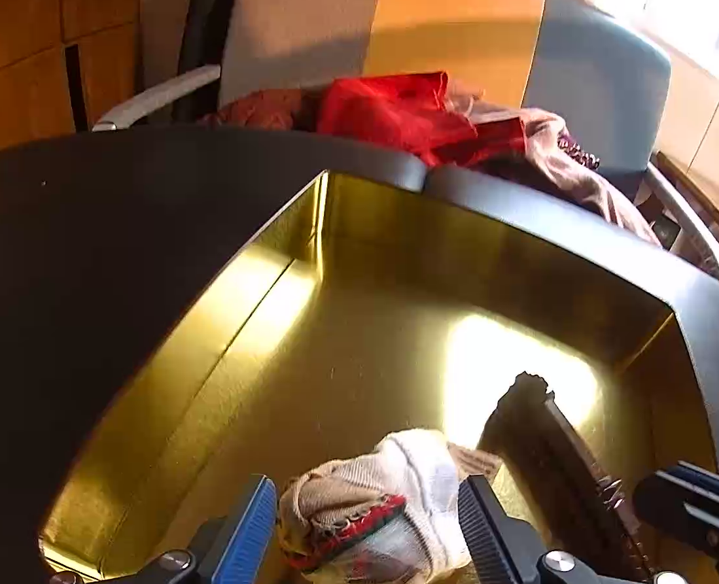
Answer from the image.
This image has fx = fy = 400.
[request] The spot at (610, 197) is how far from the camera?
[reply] 530 mm.
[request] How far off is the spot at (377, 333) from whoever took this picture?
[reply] 237 mm.
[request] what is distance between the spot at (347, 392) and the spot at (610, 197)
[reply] 555 mm.
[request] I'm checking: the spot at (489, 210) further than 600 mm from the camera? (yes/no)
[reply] No.
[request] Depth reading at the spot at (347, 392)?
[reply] 203 mm.
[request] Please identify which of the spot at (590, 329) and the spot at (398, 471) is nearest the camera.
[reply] The spot at (398, 471).
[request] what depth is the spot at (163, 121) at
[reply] 1131 mm.
